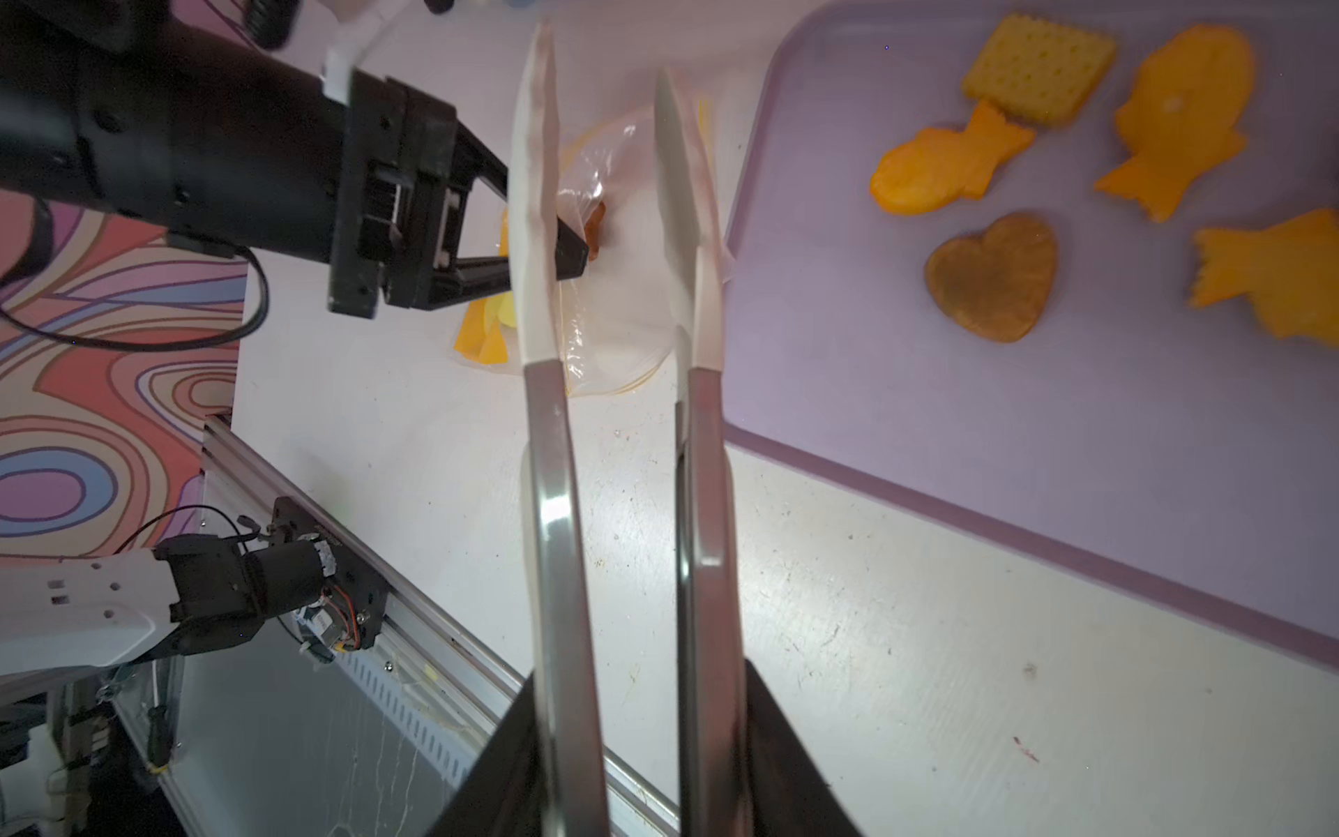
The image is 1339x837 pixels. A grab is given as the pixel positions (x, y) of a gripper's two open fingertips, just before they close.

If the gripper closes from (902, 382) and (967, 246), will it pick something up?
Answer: No

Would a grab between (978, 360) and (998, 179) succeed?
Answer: No

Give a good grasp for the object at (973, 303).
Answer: [[941, 337], [1055, 210]]

